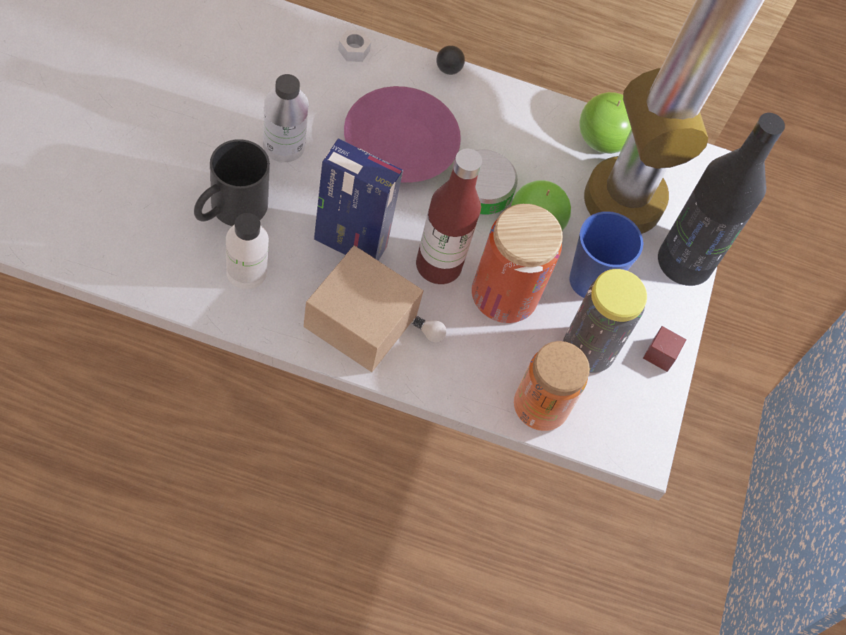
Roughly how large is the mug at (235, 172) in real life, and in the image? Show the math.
Actual span: about 10.8 cm
Edge pixels: (228, 224), (241, 139)
Span in pixels = sqrt((241 - 228)^2 + (224 - 139)^2) = 86 px
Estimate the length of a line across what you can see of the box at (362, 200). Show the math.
Actual span: about 9.4 cm
Edge pixels: (319, 191), (394, 207)
Span in pixels = sqrt((394 - 319)^2 + (207 - 191)^2) = 77 px
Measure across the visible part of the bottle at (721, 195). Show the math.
Actual span: about 7.4 cm
Edge pixels: (698, 180), (751, 215)
Span in pixels = sqrt((751 - 698)^2 + (215 - 180)^2) = 64 px
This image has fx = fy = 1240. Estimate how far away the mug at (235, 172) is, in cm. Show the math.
Distance from the camera = focal length * actual span / span in pixels = 1240 * 10.8 / 86 = 155.7 cm
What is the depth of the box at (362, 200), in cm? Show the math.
Distance from the camera = focal length * actual span / span in pixels = 1240 * 9.4 / 77 = 151.4 cm
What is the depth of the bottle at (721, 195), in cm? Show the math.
Distance from the camera = focal length * actual span / span in pixels = 1240 * 7.4 / 64 = 143.4 cm
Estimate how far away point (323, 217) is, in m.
1.53
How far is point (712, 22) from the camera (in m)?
1.32
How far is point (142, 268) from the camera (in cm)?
153.0
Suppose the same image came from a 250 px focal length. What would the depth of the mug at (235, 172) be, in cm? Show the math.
Distance from the camera = focal length * actual span / span in pixels = 250 * 10.8 / 86 = 31.4 cm
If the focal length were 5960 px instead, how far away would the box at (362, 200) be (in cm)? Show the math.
Distance from the camera = focal length * actual span / span in pixels = 5960 * 9.4 / 77 = 727.6 cm
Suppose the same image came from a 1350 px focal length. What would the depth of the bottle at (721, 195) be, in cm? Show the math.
Distance from the camera = focal length * actual span / span in pixels = 1350 * 7.4 / 64 = 156.1 cm
